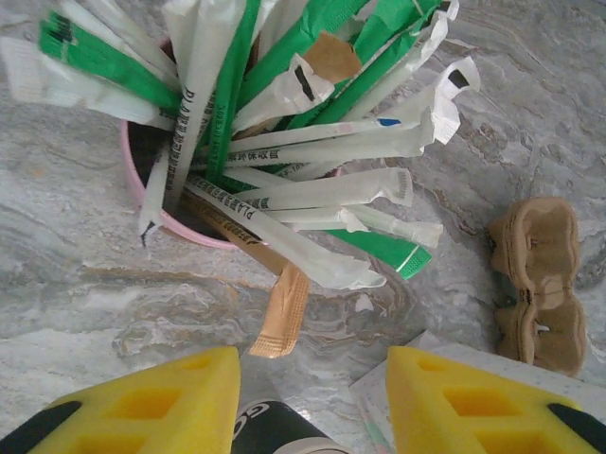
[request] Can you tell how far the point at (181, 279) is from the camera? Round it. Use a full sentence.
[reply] Measured from the camera, the point at (181, 279) is 30 centimetres away.
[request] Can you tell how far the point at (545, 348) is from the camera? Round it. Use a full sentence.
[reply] Measured from the camera, the point at (545, 348) is 45 centimetres away.
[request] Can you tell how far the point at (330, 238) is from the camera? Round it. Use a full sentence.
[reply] Measured from the camera, the point at (330, 238) is 36 centimetres away.
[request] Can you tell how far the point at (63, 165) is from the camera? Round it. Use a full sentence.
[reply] Measured from the camera, the point at (63, 165) is 27 centimetres away.
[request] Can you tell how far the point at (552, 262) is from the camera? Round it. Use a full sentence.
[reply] Measured from the camera, the point at (552, 262) is 44 centimetres away.
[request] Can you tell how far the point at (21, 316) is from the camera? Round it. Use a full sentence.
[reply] Measured from the camera, the point at (21, 316) is 26 centimetres away.
